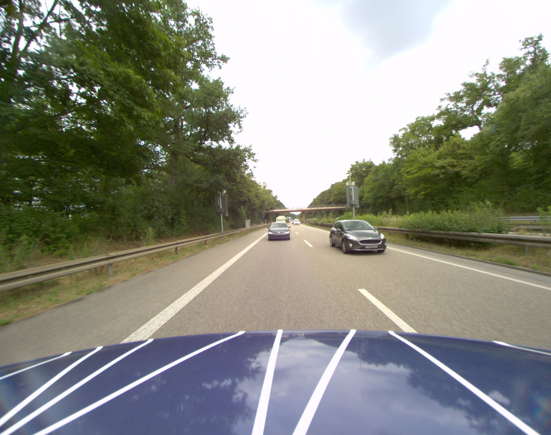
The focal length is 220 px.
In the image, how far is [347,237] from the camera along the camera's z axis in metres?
10.4

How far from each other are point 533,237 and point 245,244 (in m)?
14.1

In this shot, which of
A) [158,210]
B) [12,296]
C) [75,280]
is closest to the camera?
[12,296]

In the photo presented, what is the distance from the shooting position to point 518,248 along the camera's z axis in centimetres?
599

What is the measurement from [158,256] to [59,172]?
5.07m

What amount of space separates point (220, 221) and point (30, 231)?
21018mm

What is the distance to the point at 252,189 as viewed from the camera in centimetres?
3668

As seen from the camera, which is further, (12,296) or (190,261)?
(190,261)

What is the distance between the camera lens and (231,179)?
2692cm

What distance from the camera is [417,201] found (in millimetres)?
38416

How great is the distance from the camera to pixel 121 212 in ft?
37.6

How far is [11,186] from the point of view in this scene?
24.6 ft

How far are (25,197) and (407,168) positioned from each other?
46214 mm

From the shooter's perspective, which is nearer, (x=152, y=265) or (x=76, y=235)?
(x=152, y=265)

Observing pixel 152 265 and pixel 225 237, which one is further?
pixel 225 237

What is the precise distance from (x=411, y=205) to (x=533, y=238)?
128 feet

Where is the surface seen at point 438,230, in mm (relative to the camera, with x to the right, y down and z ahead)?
(7154, 597, 9283)

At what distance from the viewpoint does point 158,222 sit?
1532 cm

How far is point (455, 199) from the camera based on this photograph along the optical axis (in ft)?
101

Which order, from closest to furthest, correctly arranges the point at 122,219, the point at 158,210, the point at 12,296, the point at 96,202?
the point at 12,296, the point at 96,202, the point at 122,219, the point at 158,210

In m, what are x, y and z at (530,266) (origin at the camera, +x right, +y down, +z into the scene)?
(6.90, 1.34, 5.65)

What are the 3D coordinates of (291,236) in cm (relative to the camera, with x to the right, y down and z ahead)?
(154, 182, 2029)

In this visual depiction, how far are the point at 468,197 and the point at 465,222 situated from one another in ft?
91.6
